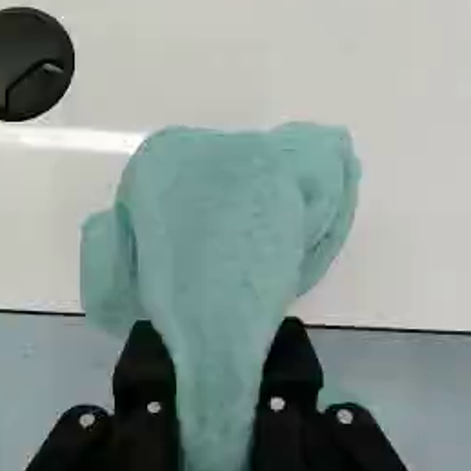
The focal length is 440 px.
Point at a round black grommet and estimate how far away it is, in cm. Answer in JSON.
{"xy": [19, 64], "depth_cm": 33.0}
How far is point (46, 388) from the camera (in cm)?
105.1
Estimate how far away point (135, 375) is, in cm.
12.2
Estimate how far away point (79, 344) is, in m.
1.058
